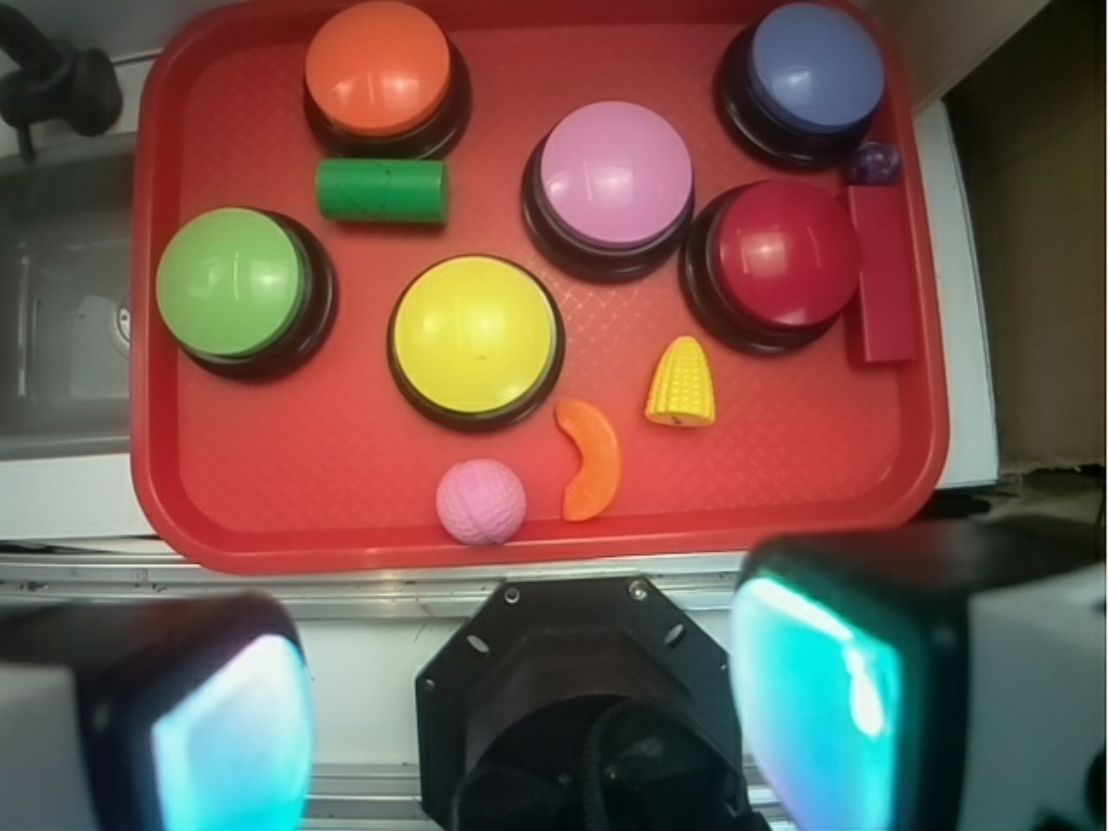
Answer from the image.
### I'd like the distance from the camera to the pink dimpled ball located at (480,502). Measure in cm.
The pink dimpled ball located at (480,502) is at a depth of 25.8 centimetres.

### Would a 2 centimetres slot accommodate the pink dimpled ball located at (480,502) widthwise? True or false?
False

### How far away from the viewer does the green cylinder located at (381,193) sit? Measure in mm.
The green cylinder located at (381,193) lies at roughly 275 millimetres from the camera.

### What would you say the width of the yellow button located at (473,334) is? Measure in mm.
The yellow button located at (473,334) is approximately 82 millimetres in width.

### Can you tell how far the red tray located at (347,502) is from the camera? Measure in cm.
Measured from the camera, the red tray located at (347,502) is 28.8 centimetres away.

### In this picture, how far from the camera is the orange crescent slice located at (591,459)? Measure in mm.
The distance from the camera to the orange crescent slice located at (591,459) is 276 millimetres.

